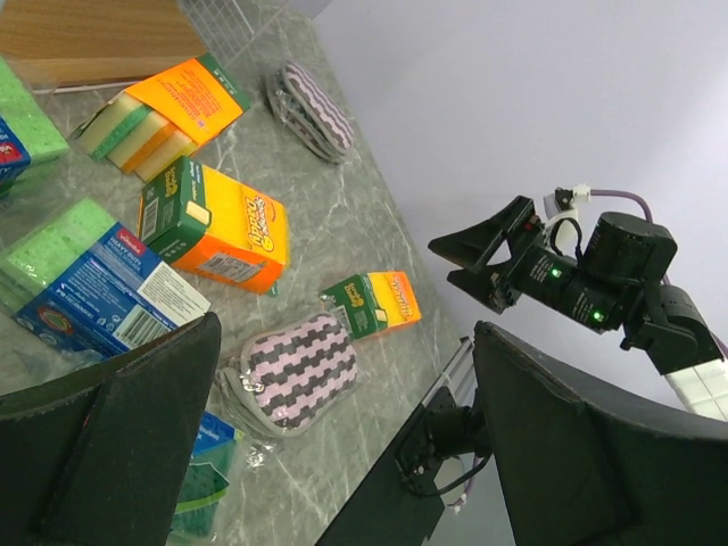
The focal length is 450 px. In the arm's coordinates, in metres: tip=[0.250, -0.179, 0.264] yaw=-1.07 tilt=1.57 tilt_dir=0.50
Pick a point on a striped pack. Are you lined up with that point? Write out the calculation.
Striped pack: pixel (291, 370)
Spot straight below the gripper: (43, 463)
Error right in the image ≈ 0.143 m
Error up in the image ≈ 0.104 m
Image right, in the arm's axes = (cos(yaw), sin(yaw)) = (cos(-1.07), sin(-1.07)) = (0.480, -0.877)
Image up, in the arm's axes = (-sin(yaw), cos(yaw)) = (0.877, 0.480)
Move = error right · image right + error up · image up = 0.143 · (0.480, -0.877) + 0.104 · (0.877, 0.480) = (0.160, -0.075) m
Goal = tip + move = (0.250, -0.179) + (0.160, -0.075) = (0.410, -0.254) m
Distance to move = √(0.160² + (-0.075)²) = 0.177 m
Lined up (within 0.02 m)? 0.177 ≥ 0.02, so no
